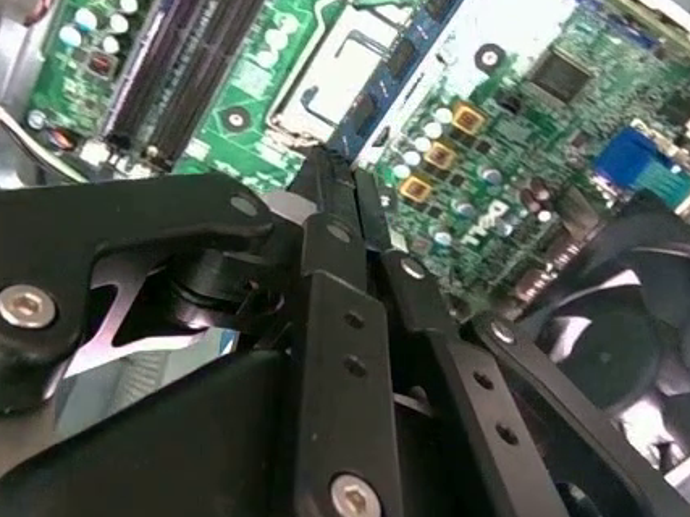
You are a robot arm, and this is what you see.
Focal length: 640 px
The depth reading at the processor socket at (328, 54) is 25.0 centimetres.
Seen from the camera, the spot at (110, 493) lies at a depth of 6.1 centimetres.
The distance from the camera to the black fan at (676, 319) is 21.1 centimetres.
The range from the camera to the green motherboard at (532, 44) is 25.7 centimetres.
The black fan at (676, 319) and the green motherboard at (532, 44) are 11.8 centimetres apart.
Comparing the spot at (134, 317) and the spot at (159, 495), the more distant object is the spot at (134, 317).
